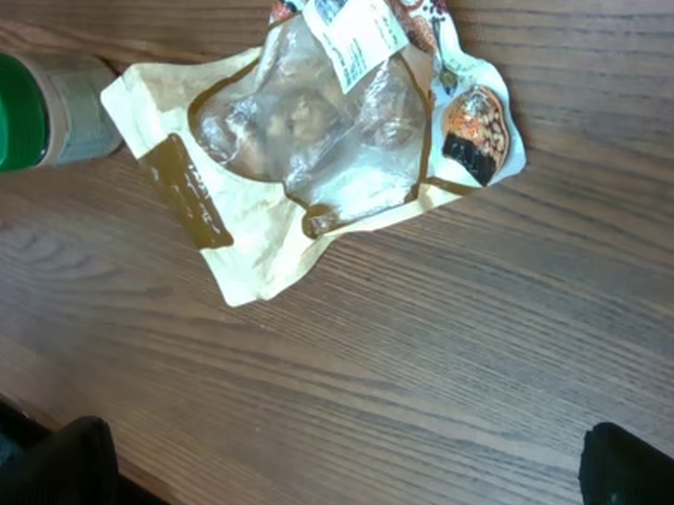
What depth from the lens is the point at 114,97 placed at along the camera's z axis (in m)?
0.336

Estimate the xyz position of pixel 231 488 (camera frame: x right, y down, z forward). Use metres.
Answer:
(-0.080, 0.181, 0.432)

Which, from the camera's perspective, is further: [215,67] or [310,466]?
[310,466]

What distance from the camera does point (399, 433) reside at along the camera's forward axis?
338 millimetres

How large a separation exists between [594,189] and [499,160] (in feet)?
0.145

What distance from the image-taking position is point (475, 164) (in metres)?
0.262

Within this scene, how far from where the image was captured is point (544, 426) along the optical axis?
0.290 m

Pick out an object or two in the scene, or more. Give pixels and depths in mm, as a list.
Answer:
- barcode label (353, 7): 241 mm

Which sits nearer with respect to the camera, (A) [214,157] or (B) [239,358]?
(A) [214,157]

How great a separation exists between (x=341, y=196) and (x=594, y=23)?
5.49 inches

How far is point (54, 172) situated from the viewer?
42.9cm

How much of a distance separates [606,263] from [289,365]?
204 millimetres

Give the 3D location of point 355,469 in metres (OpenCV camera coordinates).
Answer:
(0.012, 0.141, 0.364)

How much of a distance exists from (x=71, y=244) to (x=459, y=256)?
1.029 feet

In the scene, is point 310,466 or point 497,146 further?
point 310,466

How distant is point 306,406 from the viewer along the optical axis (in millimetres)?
369

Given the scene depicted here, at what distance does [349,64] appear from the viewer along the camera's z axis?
0.252m

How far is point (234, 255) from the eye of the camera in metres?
0.330
